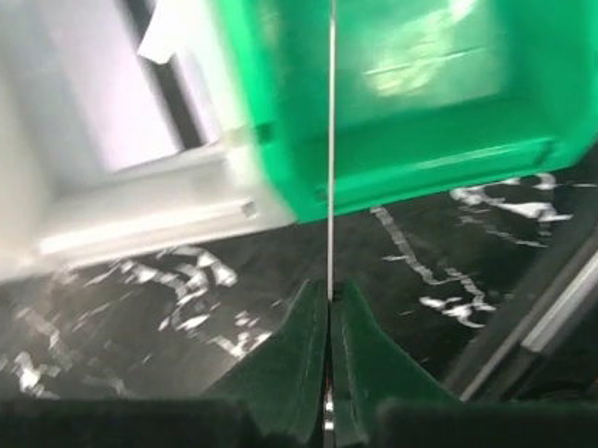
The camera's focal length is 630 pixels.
What's the 3D distance the spot at pixel column 578, row 319 to the spot at pixel column 176, row 181? Answer in inches.

8.7 inches

Does the spot at pixel column 151, row 318 sit beyond the 30 inches mark from the camera? (yes/no)

No

What distance is the spot at pixel column 498, row 323 from the camera at? Answer in inches.

12.9 inches

What's the depth of the spot at pixel column 466, row 303 in this frame? Answer in inches.

12.7 inches

Does the spot at pixel column 578, row 319 or the spot at pixel column 387, row 89 sit farther from the camera?

The spot at pixel column 578, row 319

In this picture, how far from the camera is the spot at pixel column 554, row 161? Answer in inches.

9.6 inches

Depth of the spot at pixel column 176, row 181 from the viewer? Answer in inches.

11.1 inches

